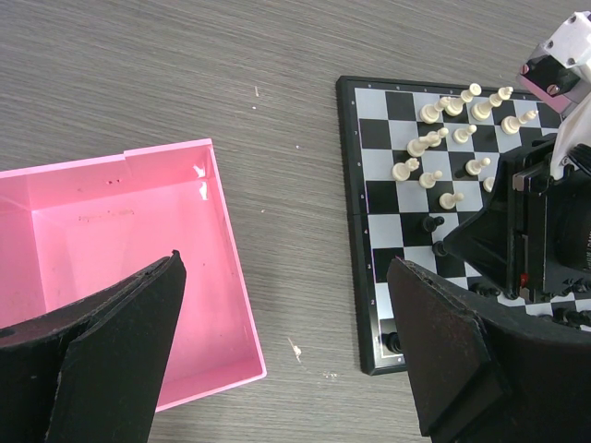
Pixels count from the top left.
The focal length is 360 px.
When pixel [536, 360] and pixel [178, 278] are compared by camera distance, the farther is pixel [178, 278].
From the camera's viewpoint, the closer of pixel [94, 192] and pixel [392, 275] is pixel [392, 275].
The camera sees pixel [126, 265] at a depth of 295 millimeters.
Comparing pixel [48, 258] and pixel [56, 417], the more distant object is pixel [48, 258].
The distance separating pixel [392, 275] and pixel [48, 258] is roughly 271 millimeters.
